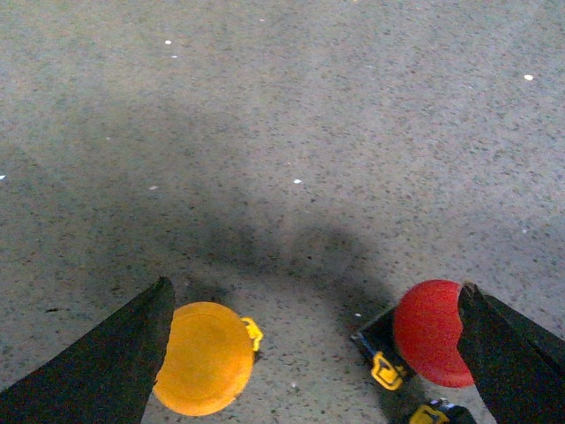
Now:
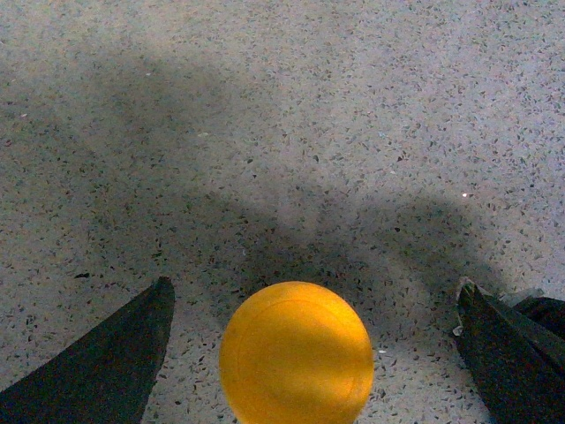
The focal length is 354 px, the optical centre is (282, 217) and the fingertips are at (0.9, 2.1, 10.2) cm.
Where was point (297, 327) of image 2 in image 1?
[200, 332]
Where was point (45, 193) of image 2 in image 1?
[20, 242]
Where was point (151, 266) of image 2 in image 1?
[110, 298]
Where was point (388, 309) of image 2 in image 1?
[302, 322]
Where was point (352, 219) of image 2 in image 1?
[273, 251]
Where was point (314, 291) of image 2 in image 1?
[213, 308]
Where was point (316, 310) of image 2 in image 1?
[213, 320]
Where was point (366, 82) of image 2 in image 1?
[287, 139]
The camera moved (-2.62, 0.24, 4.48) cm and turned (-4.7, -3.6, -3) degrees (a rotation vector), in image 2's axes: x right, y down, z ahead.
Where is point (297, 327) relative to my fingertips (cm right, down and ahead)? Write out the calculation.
Match in image 1: (200, 332)
Lens distortion: small
Without the rotation = (200, 332) rotated by (4.7, 3.6, 3) degrees = (220, 296)
Shift in x = 220 - 297 = -77 px
Pixels from centre = 220 - 282 = -62 px
Depth = (focal length * move right - pixels from centre * move ahead) / shift = (354 * (-2.62) - (-62) * 4.48) / (-77) = (-927.48 - (-277.76)) / (-77) = -649.72 / (-77) = 8.4 cm
Right of the camera = (x - centre x) * depth / focal length = (297 - 282) * 8.4 / 354 = 0.4 cm
Down from the camera = (y - centre y) * depth / focal length = (327 - 217) * 8.4 / 354 = 2.6 cm
Offset = (right, down, depth) - fingertips = (0.4, 2.6, 8.4) - (0.9, 2.1, 10.2) = (-0.5, 0.5, -1.8) cm
Is that point where the fingertips would close? yes
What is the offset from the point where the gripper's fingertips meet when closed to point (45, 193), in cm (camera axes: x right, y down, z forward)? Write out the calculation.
Match in image 1: (20, 242)
Lens distortion: small
Without the rotation = (20, 242) rotated by (4.7, 3.6, 3) degrees = (53, 200)
Shift in x = 53 - 45 = 8 px, too small to triangulate
Depth by eye: about 17.9 cm
Right of the camera = (x - centre x) * depth / focal length = (45 - 282) * 17.9 / 354 = -12.0 cm
Down from the camera = (y - centre y) * depth / focal length = (193 - 217) * 17.9 / 354 = -1.2 cm
Offset = (right, down, depth) - fingertips = (-12.0, -1.2, 17.9) - (0.9, 2.1, 10.2) = (-12.9, -3.3, 7.7) cm
Is that point where the fingertips would close? no
